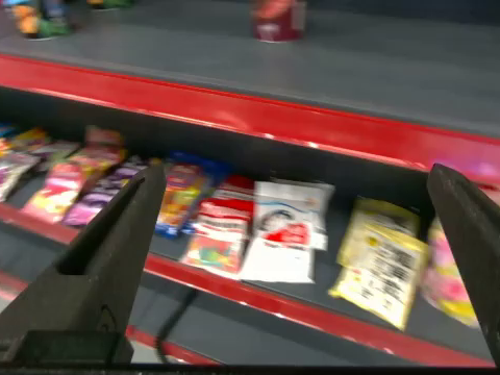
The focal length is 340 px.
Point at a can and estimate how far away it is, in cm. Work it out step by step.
Position in the image: (277, 16)
Edges: (253, 20), (304, 20)
Size in pixels = 304 - 253 = 51 px
Physical size ≈ 6.8 cm
Distance from the camera = focal length × physical size / size in pixels = 340 × 6.8 / 51 = 45.3 cm
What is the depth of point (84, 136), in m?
1.02
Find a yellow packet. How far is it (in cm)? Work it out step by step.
Position in the image: (379, 279)
Edges: (356, 258), (415, 288)
Size in pixels = √((415 - 356)² + (288 - 258)²) = 66 px
Physical size ≈ 11.8 cm
Distance from the camera = focal length × physical size / size in pixels = 340 × 11.8 / 66 = 60.8 cm
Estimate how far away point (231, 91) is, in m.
0.36
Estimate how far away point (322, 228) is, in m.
0.73
